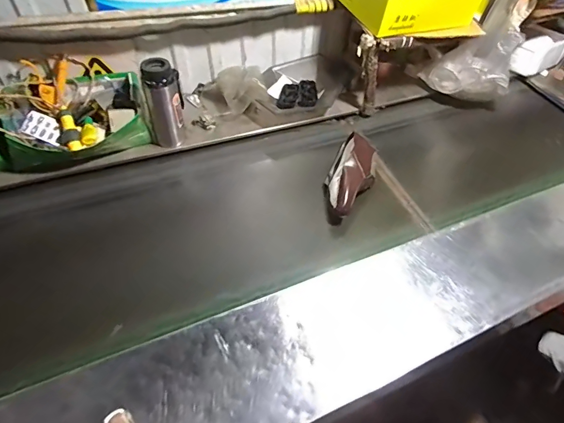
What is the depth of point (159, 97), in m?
0.969
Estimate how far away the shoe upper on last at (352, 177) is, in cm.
99.1
